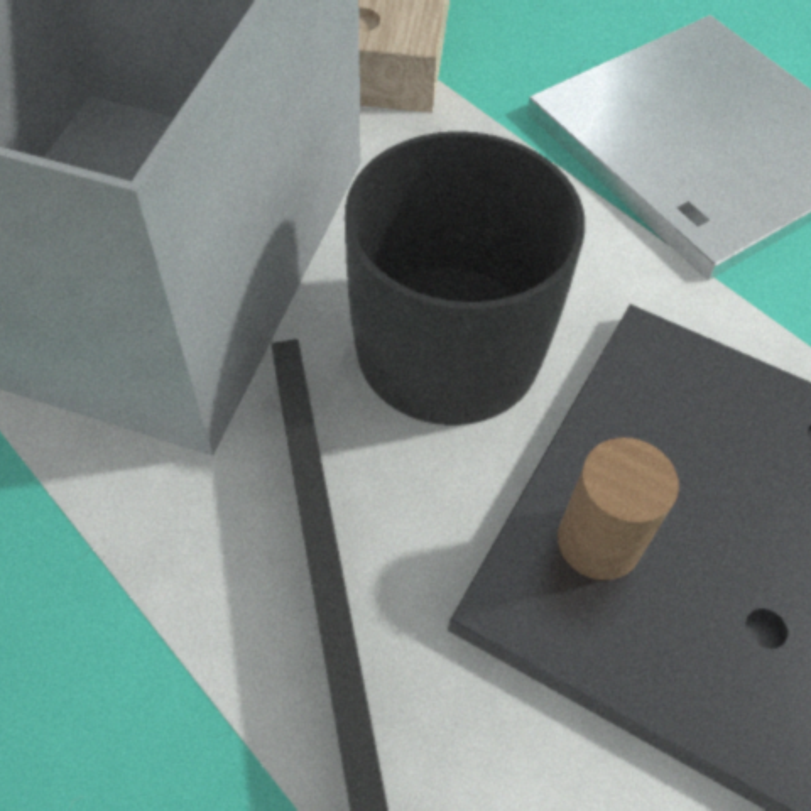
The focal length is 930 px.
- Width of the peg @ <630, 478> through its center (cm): 2.3 cm
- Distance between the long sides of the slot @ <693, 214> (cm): 0.6 cm
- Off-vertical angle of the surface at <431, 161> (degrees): 0°
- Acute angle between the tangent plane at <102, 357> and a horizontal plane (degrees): 90°
